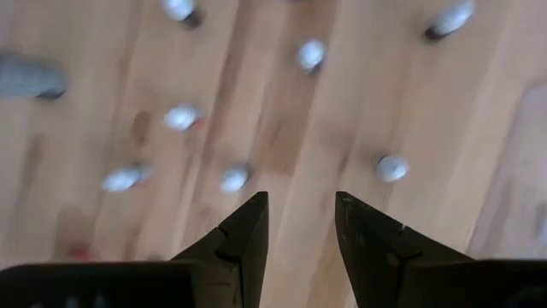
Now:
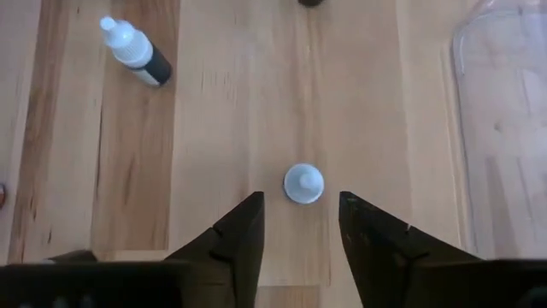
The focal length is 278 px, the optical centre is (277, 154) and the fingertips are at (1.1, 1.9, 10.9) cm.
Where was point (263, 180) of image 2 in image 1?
[358, 163]
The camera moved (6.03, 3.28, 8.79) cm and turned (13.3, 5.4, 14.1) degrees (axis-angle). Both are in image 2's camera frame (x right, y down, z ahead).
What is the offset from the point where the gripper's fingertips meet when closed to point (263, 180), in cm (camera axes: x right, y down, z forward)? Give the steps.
In image 1: (358, 163)
Lens distortion: small
With the camera's turn undone = (358, 163) rotated by (-13.3, -5.4, -14.1) degrees = (340, 210)
Parallax in x = 340 - 263 = 77 px
Pixels from centre = 340 - 277 = 63 px
Depth = (focal length * move right - pixels from centre * move ahead) / parallax = (278 * 6.03 - 63 * 8.79) / 77 = (1676.34 - 553.77) / 77 = 1122.57 / 77 = 14.6 cm
Right of the camera = (x - centre x) * depth / focal length = (263 - 277) * 14.6 / 278 = -0.7 cm
Down from the camera = (y - centre y) * depth / focal length = (180 - 154) * 14.6 / 278 = 1.4 cm
From the fingertips = (right, down, depth) - fingertips = (-0.7, 1.4, 14.6) - (1.1, 1.9, 10.9) = (-1.8, -0.5, 3.7) cm
Would the fingertips close on that exact spot? no
